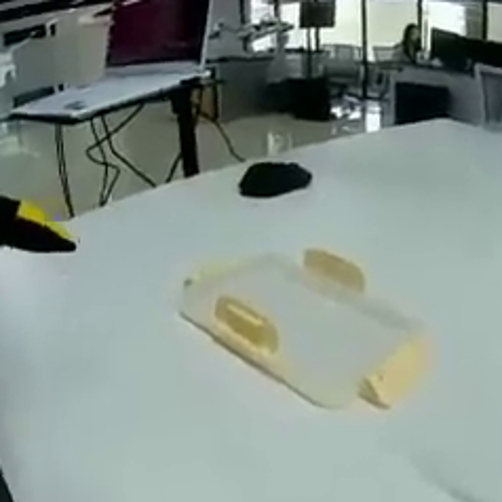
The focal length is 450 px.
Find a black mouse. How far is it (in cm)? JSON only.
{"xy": [268, 178], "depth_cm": 56.8}
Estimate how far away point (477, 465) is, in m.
0.215
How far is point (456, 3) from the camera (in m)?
3.610
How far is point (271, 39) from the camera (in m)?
4.563
